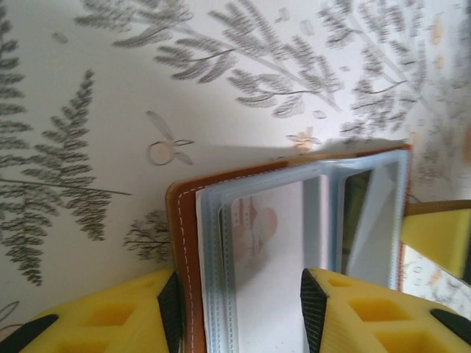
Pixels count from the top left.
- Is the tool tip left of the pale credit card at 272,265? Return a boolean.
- true
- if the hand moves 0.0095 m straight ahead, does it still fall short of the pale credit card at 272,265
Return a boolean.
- true
